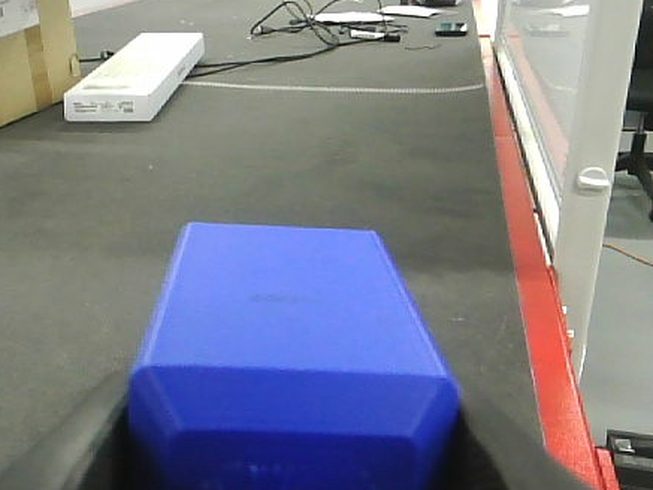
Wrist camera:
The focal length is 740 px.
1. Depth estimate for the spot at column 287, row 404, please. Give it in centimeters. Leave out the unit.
9.6
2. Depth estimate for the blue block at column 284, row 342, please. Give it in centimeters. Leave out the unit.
10.9
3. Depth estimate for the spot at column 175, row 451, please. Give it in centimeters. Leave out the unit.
9.3
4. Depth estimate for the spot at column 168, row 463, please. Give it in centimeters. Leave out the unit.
9.5
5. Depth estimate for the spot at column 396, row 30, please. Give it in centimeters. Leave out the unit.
199.9
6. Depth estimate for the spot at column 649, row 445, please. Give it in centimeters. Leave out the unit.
156.8
